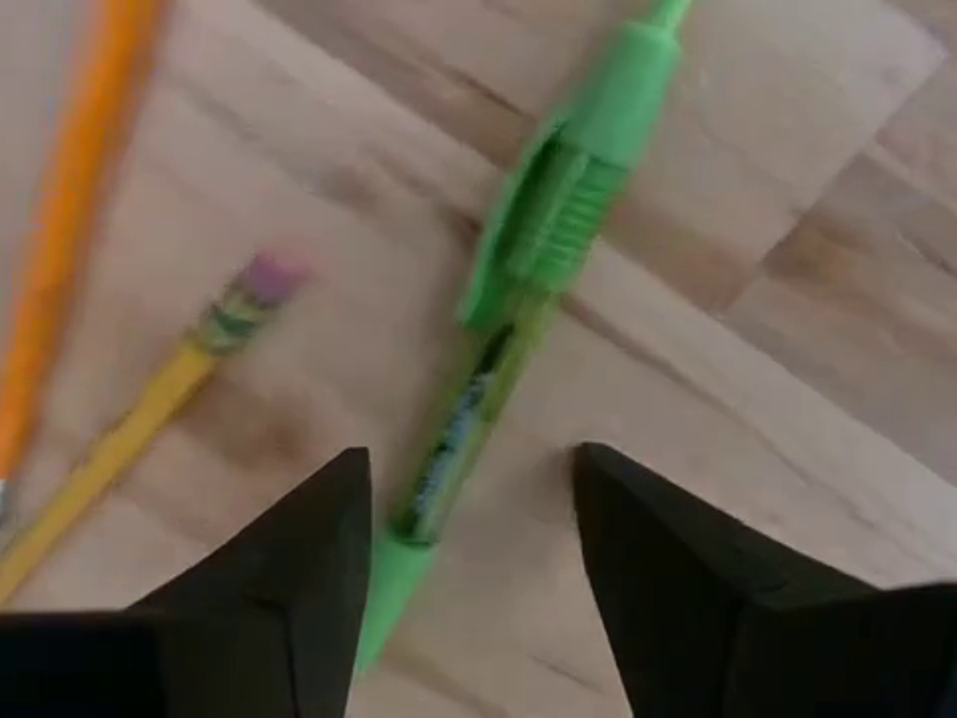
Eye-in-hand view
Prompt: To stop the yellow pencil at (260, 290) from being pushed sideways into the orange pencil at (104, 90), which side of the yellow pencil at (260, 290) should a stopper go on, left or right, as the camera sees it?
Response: left

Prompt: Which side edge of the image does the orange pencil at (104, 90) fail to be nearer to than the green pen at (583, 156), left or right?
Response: right

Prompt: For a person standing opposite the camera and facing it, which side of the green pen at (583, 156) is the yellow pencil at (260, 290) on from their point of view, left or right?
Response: right

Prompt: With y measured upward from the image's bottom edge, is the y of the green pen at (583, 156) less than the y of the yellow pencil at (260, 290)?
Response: no

